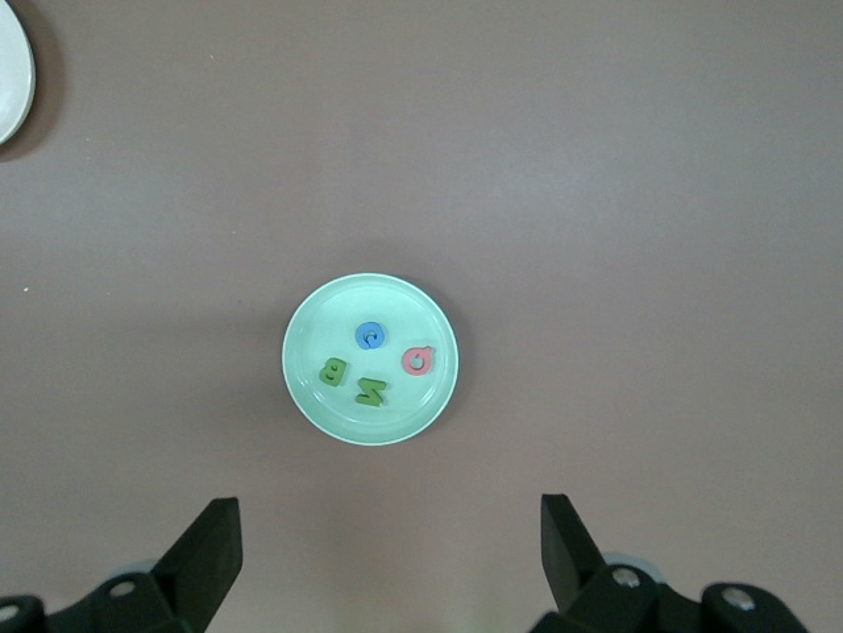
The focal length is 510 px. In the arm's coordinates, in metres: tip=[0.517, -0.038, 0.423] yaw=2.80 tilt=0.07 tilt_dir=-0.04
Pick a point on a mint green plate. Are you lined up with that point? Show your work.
Mint green plate: at (373, 385)
Where the gripper would land: (435, 321)
Gap right in the image ≈ -0.073 m
Gap up in the image ≈ -0.077 m
Image right, in the arm's axes = (cos(yaw), sin(yaw)) = (cos(2.80), sin(2.80)) = (-0.942, 0.335)
Image up, in the arm's axes = (-sin(yaw), cos(yaw)) = (-0.335, -0.942)
Move = gap right × image right + gap up × image up = -0.073 × (-0.942, 0.335) + (-0.077) × (-0.335, -0.942) = (0.095, 0.048) m
Target = tip + move = (0.517, -0.038) + (0.095, 0.048) = (0.612, 0.010) m
Length of the move = √(0.095² + 0.048²) = 0.106 m
Lined up (within 0.02 m)? 0.106 ≥ 0.02, so no
